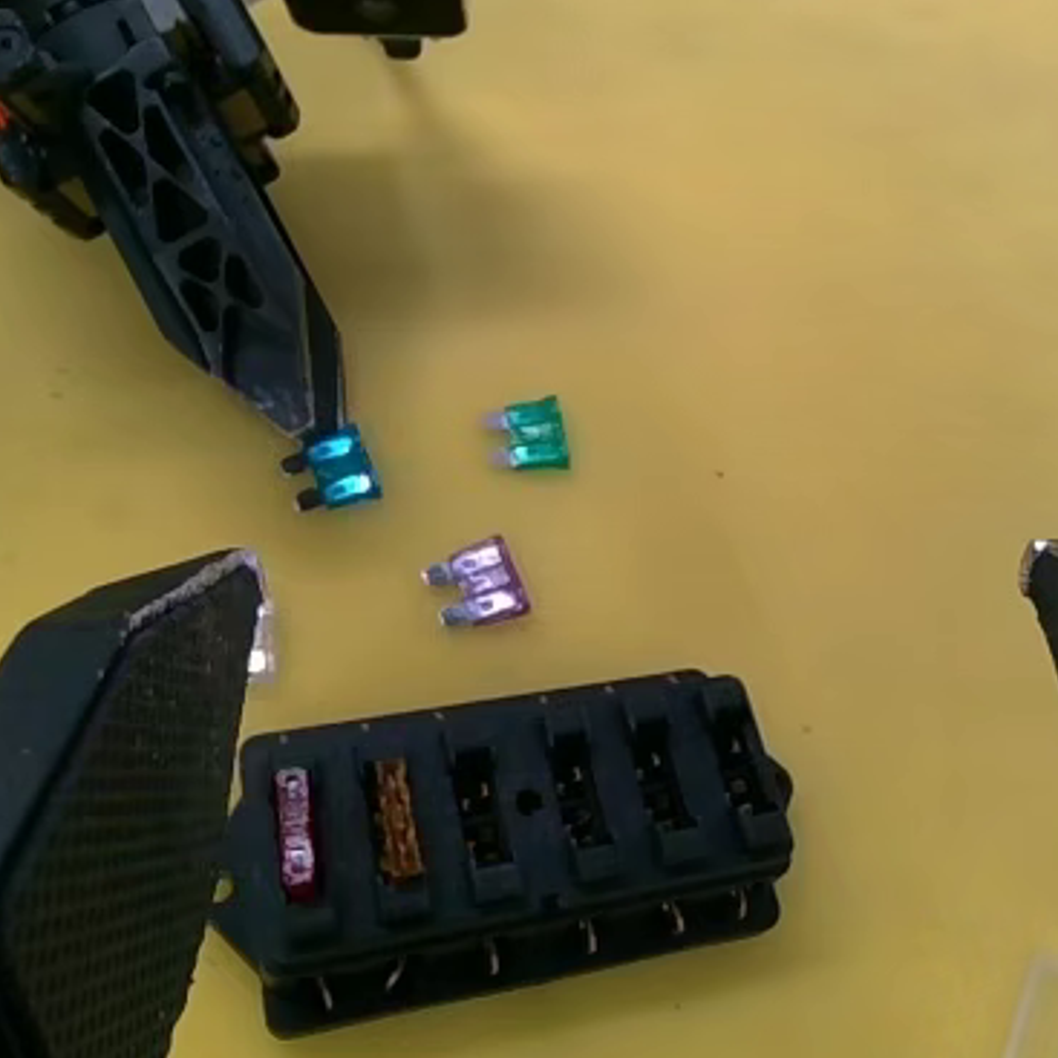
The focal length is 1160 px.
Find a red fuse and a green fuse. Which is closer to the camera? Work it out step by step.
Red fuse: at (292, 782), depth ≈ 18.4 cm
Green fuse: at (529, 422), depth ≈ 26.0 cm
Comparison: 18.4 < 26.0
Answer: red fuse
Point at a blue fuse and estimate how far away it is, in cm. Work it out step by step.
Location: (335, 462)
Endpoints: (319, 436), (340, 505)
Span in pixels = sqrt((340 - 319)^2 + (505 - 436)^2) = 72 px
Real span ≈ 1.5 cm
Distance from the camera = focal length * real span / span in pixels = 1160 * 1.5 / 72 = 24.2 cm
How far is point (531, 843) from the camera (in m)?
0.186
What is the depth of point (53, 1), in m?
0.214
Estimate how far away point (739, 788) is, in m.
0.200
